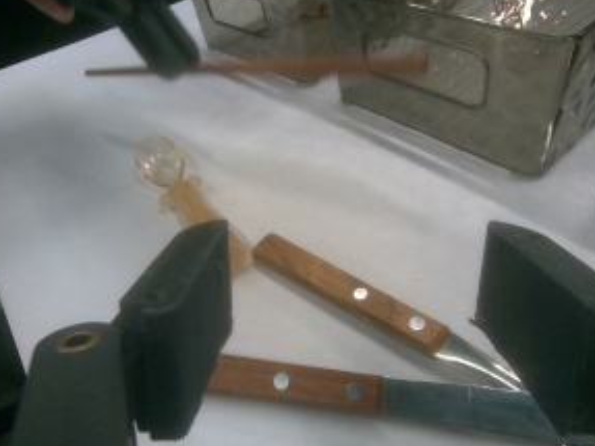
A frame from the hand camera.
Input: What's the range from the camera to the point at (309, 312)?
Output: I'd say 19.9 cm.
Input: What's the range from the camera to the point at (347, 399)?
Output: I'd say 15.7 cm.
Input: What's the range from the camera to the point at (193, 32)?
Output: I'd say 45.7 cm.
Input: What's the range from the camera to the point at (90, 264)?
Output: I'd say 24.5 cm.
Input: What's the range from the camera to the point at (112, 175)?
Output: I'd say 30.2 cm.
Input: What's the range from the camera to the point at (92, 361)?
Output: I'd say 6.1 cm.
